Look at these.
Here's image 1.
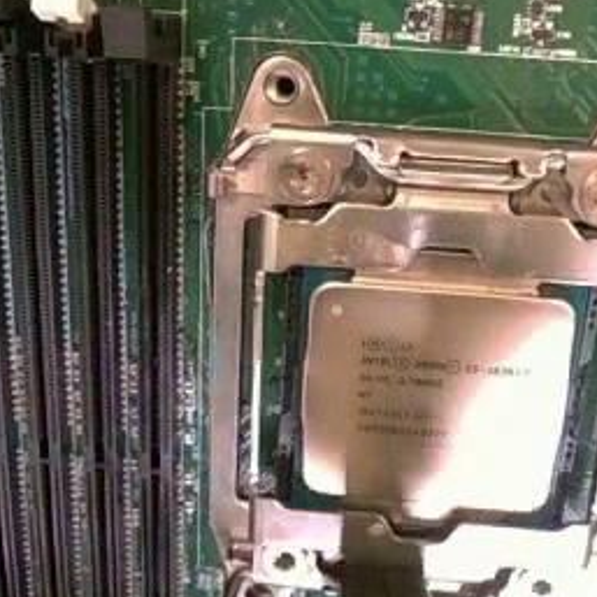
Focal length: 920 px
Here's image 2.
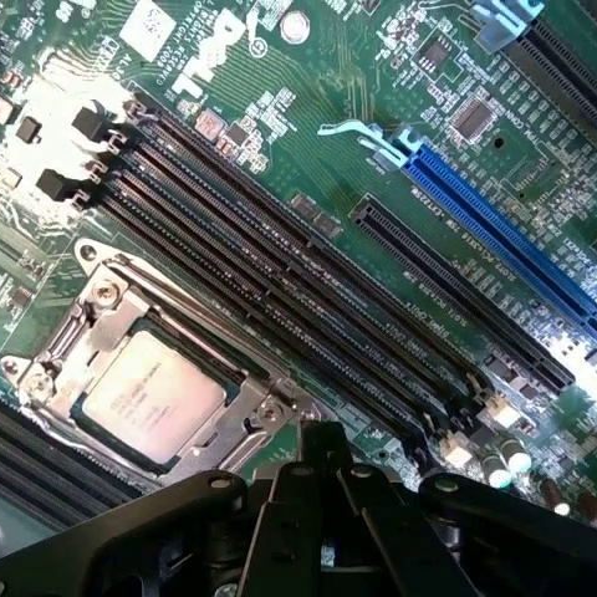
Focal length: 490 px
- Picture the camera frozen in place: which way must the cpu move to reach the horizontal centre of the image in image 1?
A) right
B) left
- B
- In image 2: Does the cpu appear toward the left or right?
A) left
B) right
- A
